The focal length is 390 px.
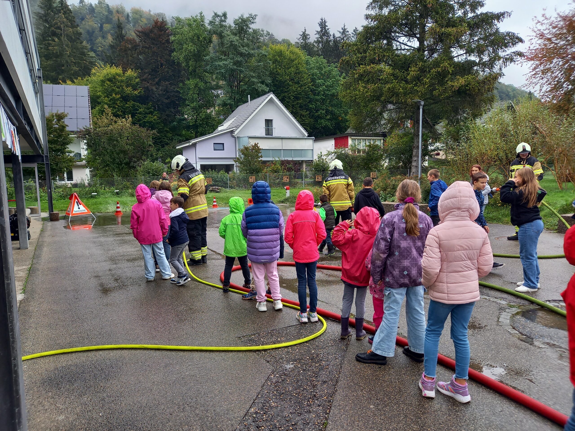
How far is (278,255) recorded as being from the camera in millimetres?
5621

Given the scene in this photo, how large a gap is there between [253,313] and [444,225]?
3.15 metres

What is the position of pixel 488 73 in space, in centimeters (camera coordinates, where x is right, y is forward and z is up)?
(1345, 2597, 952)

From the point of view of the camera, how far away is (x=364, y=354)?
13.3 feet

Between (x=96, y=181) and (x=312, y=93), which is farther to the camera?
(x=312, y=93)

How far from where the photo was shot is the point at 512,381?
3658 millimetres

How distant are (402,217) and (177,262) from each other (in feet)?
15.2

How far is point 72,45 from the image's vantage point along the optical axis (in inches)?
2398

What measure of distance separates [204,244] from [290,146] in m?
35.2

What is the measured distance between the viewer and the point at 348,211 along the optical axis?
947 centimetres

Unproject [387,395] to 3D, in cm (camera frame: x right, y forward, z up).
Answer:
(89, 344, -160)

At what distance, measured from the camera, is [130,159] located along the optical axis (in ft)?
91.2

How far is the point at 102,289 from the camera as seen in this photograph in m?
7.00

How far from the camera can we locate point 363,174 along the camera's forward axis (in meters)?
26.7

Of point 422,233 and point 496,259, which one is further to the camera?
point 496,259

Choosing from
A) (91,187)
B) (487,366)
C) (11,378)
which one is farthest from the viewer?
(91,187)

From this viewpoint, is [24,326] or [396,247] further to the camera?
[24,326]

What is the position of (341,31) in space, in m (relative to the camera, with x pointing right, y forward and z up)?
(10.95, 79.50, 37.54)

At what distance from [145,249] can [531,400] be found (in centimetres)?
628

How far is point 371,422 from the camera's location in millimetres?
3082

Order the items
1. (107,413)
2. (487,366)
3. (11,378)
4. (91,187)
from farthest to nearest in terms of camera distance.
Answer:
(91,187)
(487,366)
(107,413)
(11,378)

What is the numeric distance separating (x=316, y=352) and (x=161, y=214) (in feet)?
13.8

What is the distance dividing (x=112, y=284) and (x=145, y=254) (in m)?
0.81
